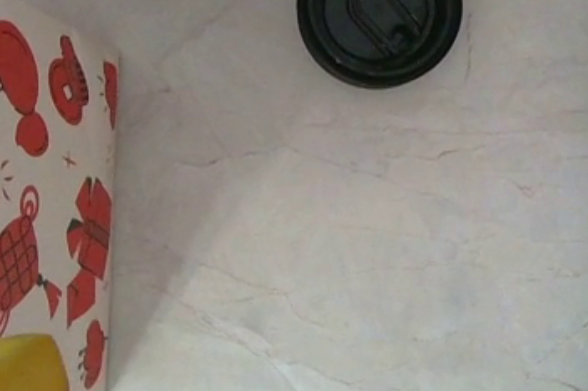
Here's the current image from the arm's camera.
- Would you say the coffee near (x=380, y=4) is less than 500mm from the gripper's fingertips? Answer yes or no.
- Yes
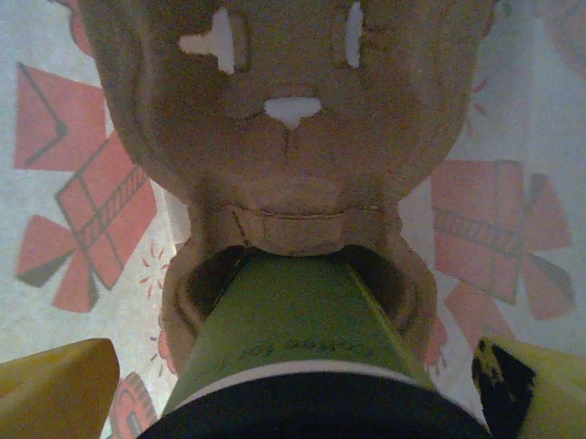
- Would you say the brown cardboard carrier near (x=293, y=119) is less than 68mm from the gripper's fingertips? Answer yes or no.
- No
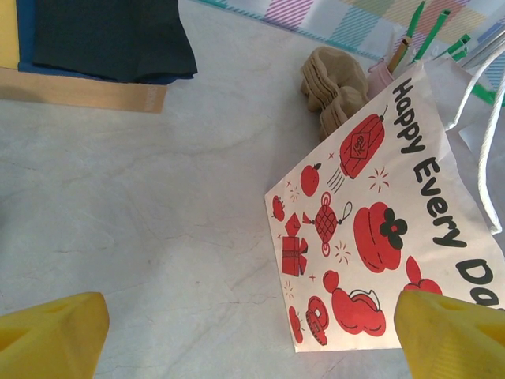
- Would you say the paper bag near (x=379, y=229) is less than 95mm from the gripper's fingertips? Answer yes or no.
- No
